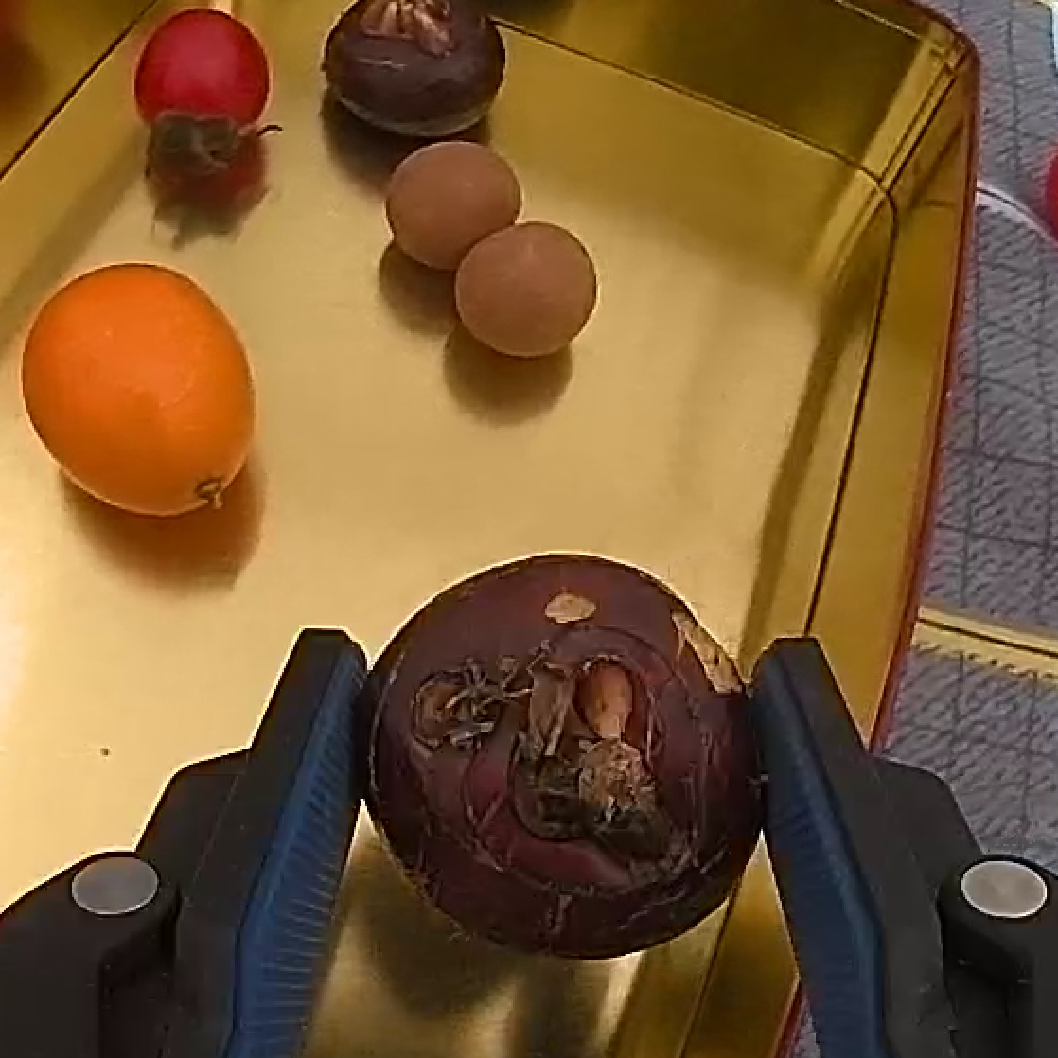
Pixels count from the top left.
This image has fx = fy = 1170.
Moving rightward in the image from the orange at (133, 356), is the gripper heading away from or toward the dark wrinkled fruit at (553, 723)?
Toward
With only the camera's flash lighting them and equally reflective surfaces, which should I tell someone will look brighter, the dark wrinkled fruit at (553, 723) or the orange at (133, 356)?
The dark wrinkled fruit
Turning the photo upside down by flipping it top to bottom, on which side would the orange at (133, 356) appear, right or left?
Left
